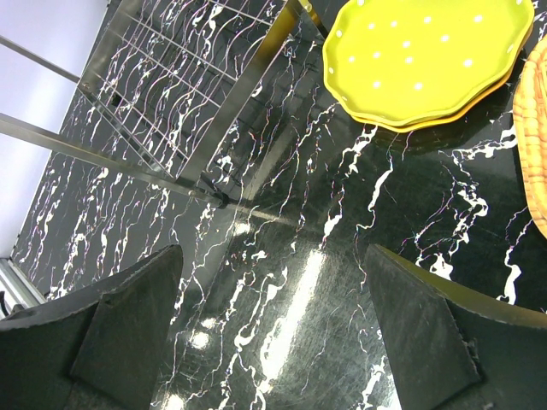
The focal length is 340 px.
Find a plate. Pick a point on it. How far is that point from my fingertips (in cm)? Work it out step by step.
Where the fingertips would meet: pixel (272, 252), depth ≈ 14.9 cm
Plate: pixel (407, 61), depth ≈ 34.6 cm
Ahead = object depth − fingertip depth = 34.6 − 14.9 = 19.7 cm
Right of the fingertips ≈ 13.8 cm
Down from the fingertips ≈ -17.2 cm
Total distance = √(ahead² + right² + down²) = √(19.7² + 13.8² + (-17.2)²) = 29.6 cm
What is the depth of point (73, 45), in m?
0.805
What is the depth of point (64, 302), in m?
0.083
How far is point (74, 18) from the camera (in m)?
0.788
